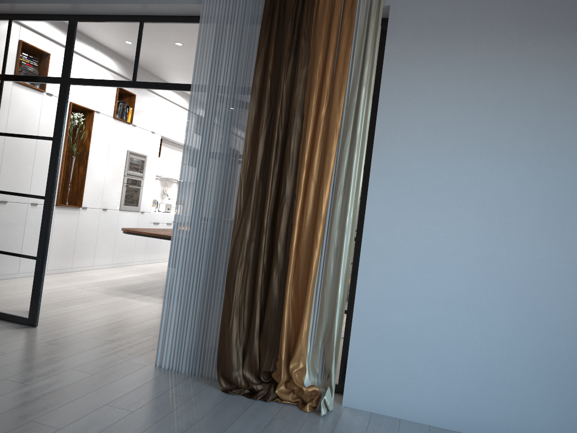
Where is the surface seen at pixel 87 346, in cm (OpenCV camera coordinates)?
(-157, 112, 390)

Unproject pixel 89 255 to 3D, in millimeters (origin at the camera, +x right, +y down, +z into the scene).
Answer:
(-3040, 800, 7645)

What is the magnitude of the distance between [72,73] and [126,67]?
20.6 inches

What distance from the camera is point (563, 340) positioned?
2.99 metres

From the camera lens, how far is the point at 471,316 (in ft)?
10.3

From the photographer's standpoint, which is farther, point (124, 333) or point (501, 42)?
point (124, 333)

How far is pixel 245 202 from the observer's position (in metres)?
3.38

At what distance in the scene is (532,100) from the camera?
3.11 metres

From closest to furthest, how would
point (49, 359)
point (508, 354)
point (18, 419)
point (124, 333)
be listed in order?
point (18, 419)
point (508, 354)
point (49, 359)
point (124, 333)

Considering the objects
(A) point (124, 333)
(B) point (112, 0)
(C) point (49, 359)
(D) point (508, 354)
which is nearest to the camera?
(D) point (508, 354)

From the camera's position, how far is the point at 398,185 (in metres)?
3.30

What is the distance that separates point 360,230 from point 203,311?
1254 millimetres

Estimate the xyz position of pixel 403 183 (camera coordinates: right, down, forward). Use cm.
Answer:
(76, -13, 329)

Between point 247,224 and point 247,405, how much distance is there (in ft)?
3.77

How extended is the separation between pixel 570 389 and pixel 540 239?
2.95 ft

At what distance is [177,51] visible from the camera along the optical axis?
4043 millimetres

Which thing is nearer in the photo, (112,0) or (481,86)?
(481,86)

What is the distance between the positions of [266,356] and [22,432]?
145 cm

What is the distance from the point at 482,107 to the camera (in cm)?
319

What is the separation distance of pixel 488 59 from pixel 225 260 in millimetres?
2194

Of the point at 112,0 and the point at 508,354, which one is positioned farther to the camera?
the point at 112,0

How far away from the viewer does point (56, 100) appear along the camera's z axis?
14.2 ft

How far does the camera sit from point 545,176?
306cm
